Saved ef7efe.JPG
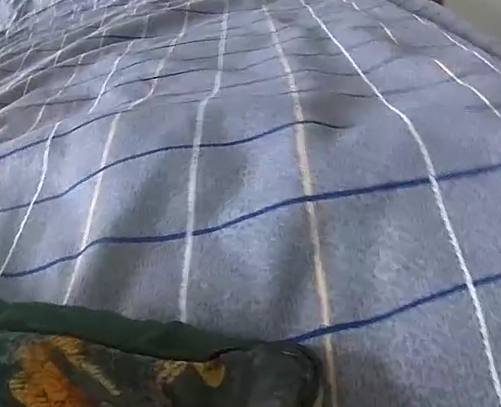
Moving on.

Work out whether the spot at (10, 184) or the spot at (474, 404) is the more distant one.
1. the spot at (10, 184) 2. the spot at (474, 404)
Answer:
1
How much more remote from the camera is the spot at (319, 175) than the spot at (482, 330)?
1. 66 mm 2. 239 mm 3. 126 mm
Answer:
1
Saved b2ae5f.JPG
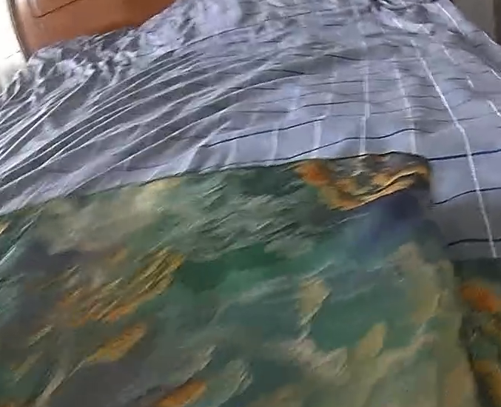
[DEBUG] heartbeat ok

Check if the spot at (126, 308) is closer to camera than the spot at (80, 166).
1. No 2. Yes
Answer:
2
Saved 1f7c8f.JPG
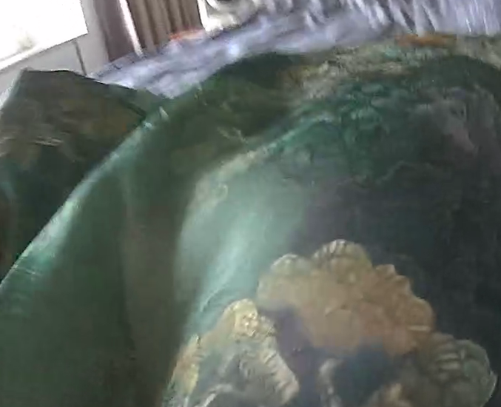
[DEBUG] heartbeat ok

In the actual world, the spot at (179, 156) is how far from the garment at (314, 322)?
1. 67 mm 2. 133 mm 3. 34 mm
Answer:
1
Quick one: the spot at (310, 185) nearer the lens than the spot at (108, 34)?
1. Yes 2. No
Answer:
1
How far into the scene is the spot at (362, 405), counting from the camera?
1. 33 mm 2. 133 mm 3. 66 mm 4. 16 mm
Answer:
3
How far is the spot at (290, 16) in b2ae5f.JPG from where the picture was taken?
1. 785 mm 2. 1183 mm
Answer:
2
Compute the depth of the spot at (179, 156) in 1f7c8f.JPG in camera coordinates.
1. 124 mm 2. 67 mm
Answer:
1
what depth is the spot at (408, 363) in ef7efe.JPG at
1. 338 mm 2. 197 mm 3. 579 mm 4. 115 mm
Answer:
4
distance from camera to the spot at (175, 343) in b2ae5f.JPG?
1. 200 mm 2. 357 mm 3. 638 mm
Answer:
1
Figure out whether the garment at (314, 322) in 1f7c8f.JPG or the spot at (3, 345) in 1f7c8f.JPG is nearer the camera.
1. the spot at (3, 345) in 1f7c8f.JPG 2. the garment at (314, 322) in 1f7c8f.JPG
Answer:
2
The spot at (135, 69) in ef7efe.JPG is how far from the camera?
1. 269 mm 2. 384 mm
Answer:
2
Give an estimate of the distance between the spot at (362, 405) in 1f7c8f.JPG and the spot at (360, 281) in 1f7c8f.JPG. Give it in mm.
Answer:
22 mm
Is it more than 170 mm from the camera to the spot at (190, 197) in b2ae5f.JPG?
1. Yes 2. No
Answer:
1
